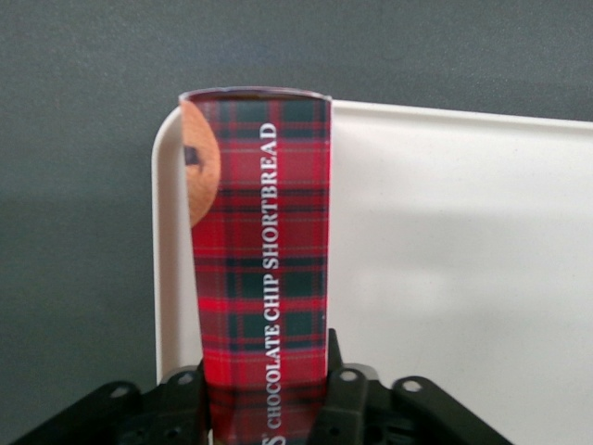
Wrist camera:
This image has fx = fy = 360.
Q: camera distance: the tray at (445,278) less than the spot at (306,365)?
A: No
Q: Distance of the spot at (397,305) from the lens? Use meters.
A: 0.209 meters
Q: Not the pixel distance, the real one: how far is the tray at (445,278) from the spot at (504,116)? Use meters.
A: 0.093 meters
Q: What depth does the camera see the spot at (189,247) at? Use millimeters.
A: 192 millimeters
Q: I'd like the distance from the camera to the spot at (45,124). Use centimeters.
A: 17.5 centimeters
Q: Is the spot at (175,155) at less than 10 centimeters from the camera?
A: No
